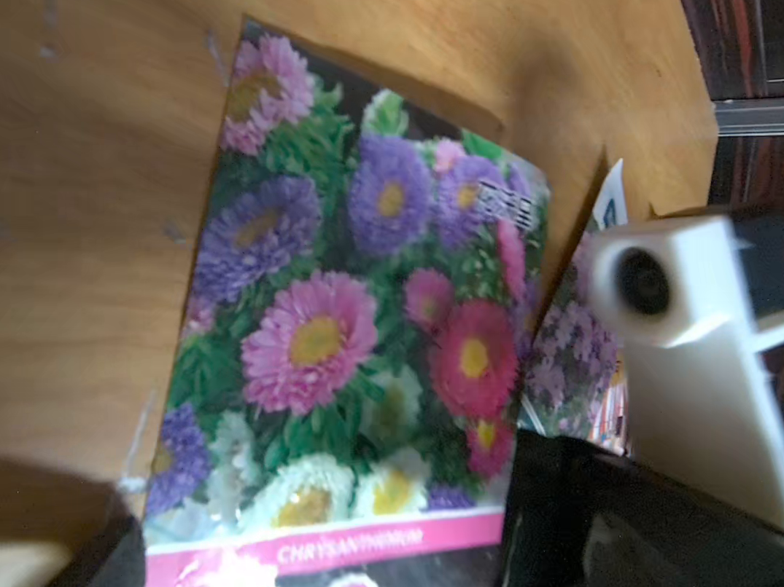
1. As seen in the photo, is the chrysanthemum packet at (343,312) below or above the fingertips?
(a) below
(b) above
b
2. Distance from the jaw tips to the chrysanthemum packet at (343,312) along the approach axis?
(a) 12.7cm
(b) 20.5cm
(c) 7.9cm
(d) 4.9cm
d
